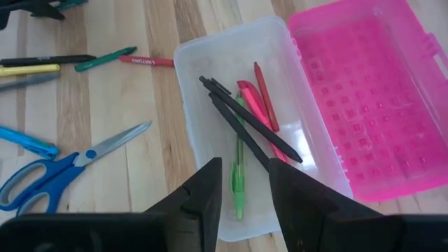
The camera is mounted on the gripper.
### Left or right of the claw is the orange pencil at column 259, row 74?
Right.

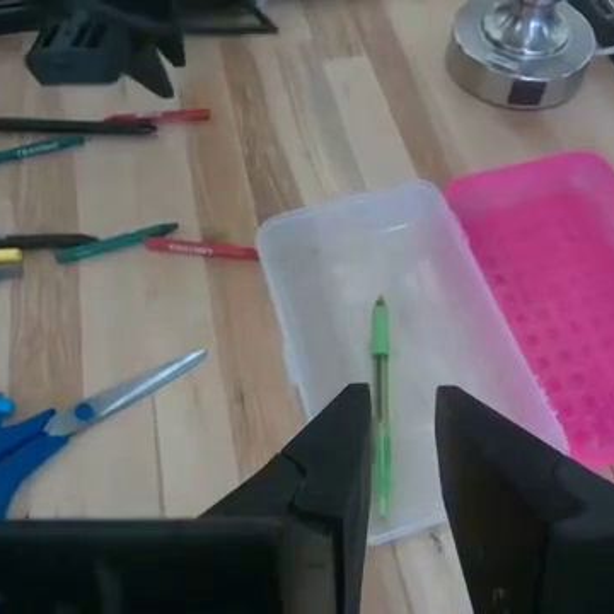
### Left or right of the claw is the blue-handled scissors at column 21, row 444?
Left.

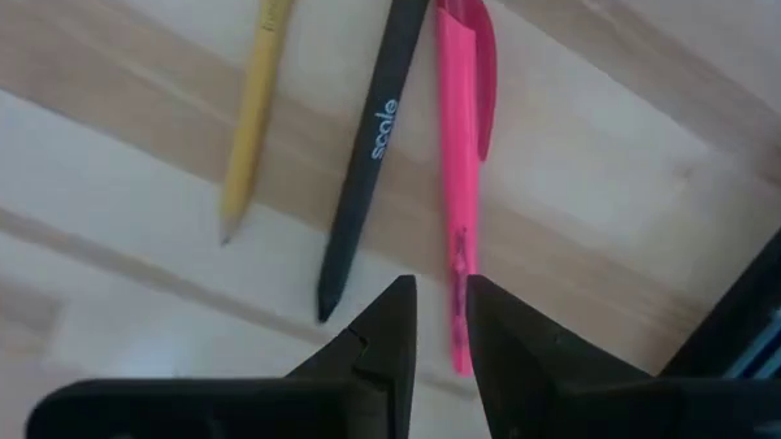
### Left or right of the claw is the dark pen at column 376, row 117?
Left.

